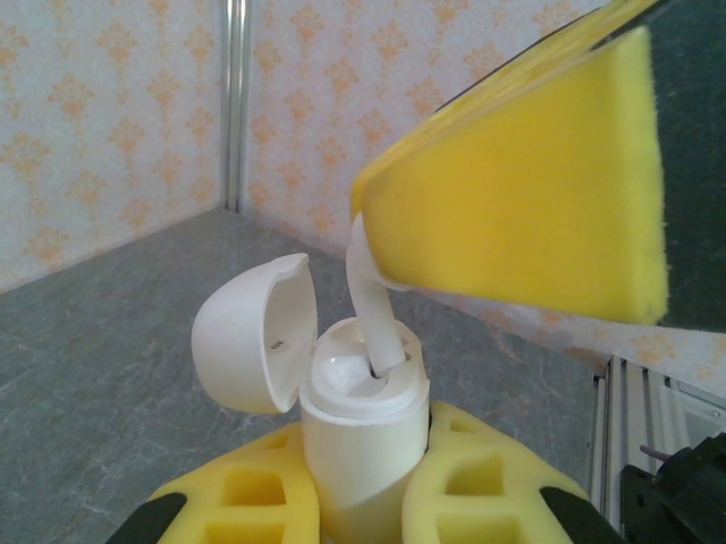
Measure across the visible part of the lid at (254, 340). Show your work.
Real size ≈ 2.4 cm
Opposite edges: (254, 268), (254, 411)
Apparent size = 411 - 268 = 143 px
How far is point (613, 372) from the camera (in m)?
0.635
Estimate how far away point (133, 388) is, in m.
0.471
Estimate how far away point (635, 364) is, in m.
0.659
